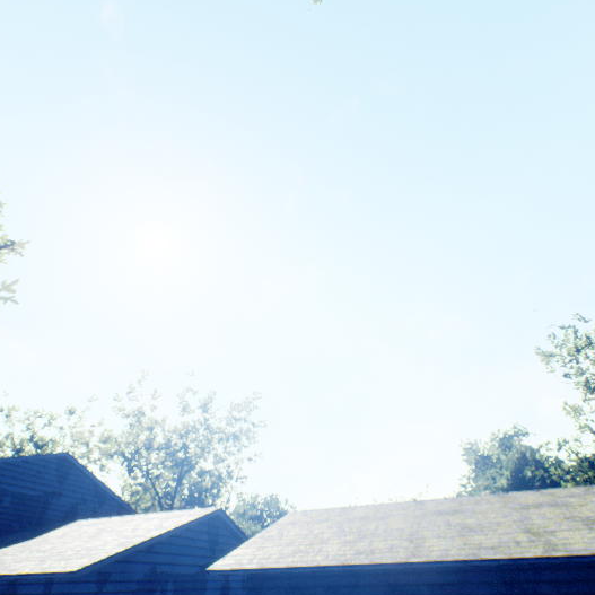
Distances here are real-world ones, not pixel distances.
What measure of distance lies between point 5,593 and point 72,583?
8.35 feet

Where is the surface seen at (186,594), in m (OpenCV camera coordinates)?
(-3.94, 10.64, 12.15)

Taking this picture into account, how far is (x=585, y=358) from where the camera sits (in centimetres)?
2886

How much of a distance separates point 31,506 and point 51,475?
1.61 meters

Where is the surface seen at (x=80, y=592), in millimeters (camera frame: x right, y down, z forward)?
(-5887, 8053, 9274)

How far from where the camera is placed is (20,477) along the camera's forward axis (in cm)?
1727

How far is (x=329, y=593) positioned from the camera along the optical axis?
9305 mm

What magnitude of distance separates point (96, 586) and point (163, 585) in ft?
9.24

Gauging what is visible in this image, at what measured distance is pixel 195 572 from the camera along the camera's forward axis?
12.8 metres

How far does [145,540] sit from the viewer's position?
34.3ft

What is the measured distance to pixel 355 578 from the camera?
9303 millimetres

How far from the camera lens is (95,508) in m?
20.4

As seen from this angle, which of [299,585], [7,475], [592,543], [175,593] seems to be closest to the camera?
[592,543]

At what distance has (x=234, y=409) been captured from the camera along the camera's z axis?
41542 mm

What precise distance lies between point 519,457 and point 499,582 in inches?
2768

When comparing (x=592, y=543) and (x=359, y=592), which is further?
(x=359, y=592)

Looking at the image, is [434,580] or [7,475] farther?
[7,475]

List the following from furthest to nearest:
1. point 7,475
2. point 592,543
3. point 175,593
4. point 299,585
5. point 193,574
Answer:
point 7,475
point 193,574
point 175,593
point 299,585
point 592,543

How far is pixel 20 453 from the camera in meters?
51.4

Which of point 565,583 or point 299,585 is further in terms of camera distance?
point 299,585

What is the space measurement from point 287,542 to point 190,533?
4493mm

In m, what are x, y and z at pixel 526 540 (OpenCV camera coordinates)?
(5.54, 5.92, 8.33)

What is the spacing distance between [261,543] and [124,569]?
4.10m
